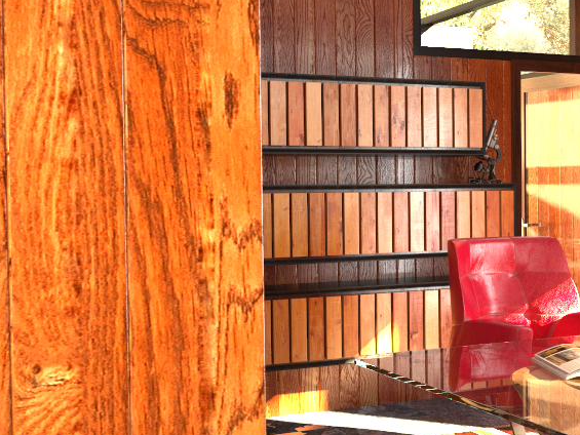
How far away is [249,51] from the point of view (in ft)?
3.29

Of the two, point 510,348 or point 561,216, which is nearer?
point 510,348

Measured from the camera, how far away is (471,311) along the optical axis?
3.72 meters

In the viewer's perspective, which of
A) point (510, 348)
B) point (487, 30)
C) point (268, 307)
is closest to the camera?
point (510, 348)

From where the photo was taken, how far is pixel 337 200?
14.8ft

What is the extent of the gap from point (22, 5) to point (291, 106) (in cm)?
352

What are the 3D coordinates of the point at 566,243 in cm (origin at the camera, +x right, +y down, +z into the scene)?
(178, 17, 584)

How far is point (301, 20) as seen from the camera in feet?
15.6

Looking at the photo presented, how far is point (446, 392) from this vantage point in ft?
7.76

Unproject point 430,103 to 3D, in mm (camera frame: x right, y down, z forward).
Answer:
(729, -593, 4704)

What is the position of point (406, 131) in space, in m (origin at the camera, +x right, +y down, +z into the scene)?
(0.60, -0.44, 4.68)

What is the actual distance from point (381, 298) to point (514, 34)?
1.84 meters

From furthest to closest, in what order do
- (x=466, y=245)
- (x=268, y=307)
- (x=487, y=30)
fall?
(x=487, y=30) → (x=268, y=307) → (x=466, y=245)

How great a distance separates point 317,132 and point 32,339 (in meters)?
3.60

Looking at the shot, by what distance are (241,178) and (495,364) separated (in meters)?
1.91

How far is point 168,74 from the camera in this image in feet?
3.18

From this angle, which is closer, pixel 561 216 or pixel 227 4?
pixel 227 4

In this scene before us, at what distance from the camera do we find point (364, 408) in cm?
488

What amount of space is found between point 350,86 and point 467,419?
1788 millimetres

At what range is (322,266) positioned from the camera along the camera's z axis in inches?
190

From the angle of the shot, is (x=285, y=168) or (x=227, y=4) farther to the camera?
(x=285, y=168)

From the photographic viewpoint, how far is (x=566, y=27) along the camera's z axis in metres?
5.45

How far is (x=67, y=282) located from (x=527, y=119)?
217 inches
